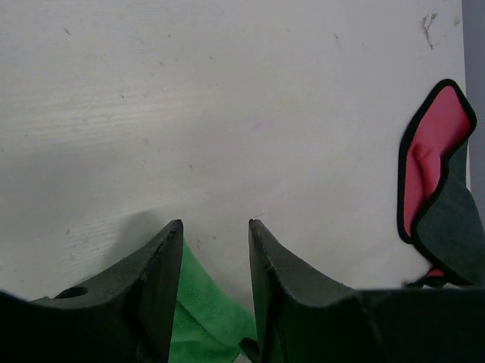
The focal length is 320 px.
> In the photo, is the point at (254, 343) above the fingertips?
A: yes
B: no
B
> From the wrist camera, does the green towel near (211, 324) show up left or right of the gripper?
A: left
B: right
A
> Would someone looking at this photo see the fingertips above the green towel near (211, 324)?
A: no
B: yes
B
